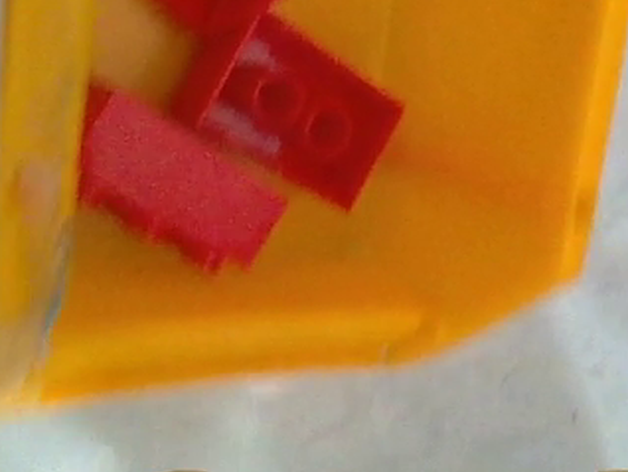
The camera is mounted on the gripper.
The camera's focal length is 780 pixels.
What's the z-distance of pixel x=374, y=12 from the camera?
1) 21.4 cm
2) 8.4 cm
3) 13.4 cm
1
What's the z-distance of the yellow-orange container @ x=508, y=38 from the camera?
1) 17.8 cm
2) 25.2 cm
1
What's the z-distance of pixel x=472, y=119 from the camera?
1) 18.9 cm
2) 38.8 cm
1
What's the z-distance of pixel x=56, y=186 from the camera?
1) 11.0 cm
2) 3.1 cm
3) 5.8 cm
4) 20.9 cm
1
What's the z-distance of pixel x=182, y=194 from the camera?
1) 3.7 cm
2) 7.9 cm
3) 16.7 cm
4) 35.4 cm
3
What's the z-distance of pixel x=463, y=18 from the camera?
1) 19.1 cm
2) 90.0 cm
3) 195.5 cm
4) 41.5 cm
1
